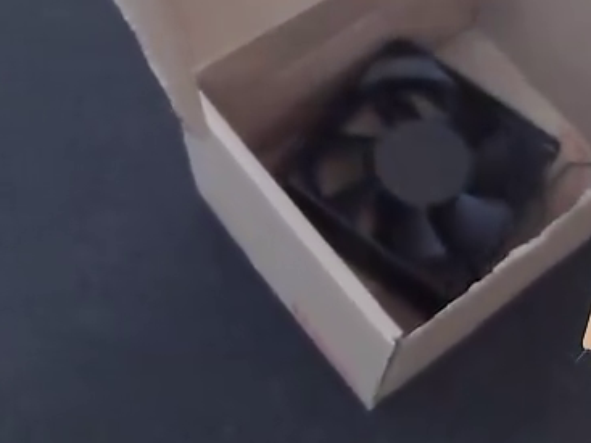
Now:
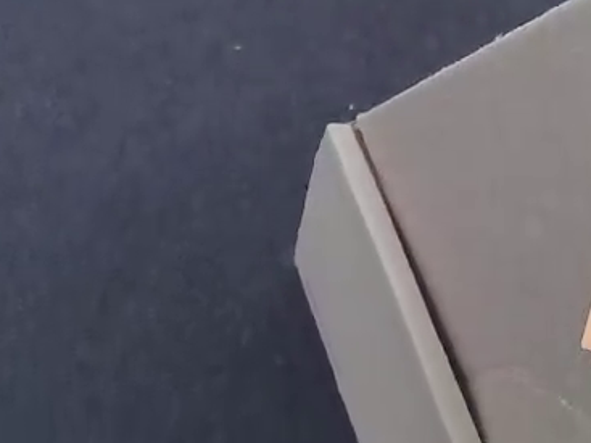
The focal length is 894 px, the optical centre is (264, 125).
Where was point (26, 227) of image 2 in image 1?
[21, 179]
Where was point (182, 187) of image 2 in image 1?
[124, 130]
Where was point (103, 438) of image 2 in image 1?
[97, 308]
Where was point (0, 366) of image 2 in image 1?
[19, 275]
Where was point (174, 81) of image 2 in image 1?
[106, 61]
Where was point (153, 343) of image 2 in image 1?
[121, 237]
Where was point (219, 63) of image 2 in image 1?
[136, 42]
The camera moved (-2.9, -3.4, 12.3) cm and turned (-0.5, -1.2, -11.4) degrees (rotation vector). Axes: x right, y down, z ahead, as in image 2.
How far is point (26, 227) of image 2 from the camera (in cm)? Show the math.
Same point in image 1: (21, 179)
Lens distortion: too large to triangulate
Estimated depth ≈ 28.6 cm
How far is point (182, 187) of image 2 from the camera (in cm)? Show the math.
Same point in image 1: (124, 130)
Lens distortion: small
With the camera's turn undone = (124, 130) rotated by (0.5, 1.2, 11.4) degrees = (146, 96)
Shift in y = 96 - 187 = -91 px
Pixels from centre = 96 - 125 = -29 px
Depth = (focal length · move down - pixels from centre · move ahead) / shift = (894 · (-3.4) - (-29) · 12.3) / (-91) = (-3039.6 - (-356.7)) / (-91) = -2682.9 / (-91) = 29.5 cm
